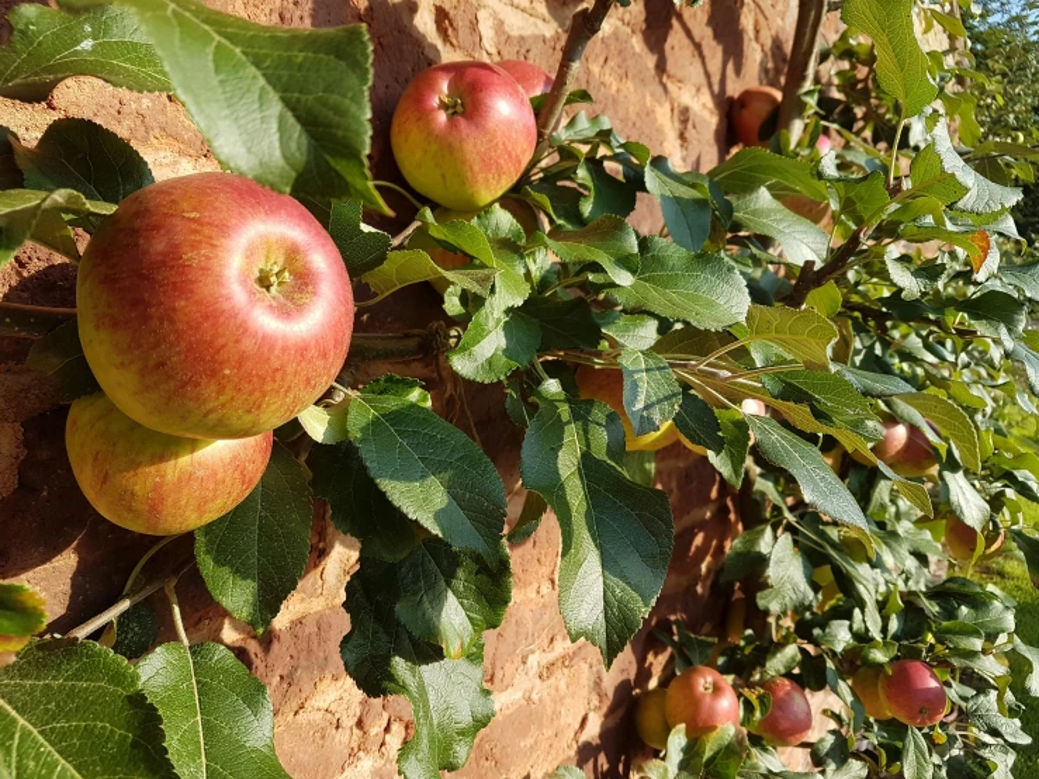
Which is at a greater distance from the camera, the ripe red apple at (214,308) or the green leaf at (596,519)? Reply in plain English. Between the green leaf at (596,519) and the ripe red apple at (214,308), the one that lies farther from the camera is the green leaf.
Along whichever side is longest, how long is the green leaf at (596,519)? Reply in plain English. The object referred to as the green leaf at (596,519) is roughly 9.8 centimetres long.
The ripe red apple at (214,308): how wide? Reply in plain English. The physical width of the ripe red apple at (214,308) comes out to 7.8 centimetres.
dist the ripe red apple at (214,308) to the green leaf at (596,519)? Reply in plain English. Taking depth into account, the ripe red apple at (214,308) and the green leaf at (596,519) are 15.7 centimetres apart.
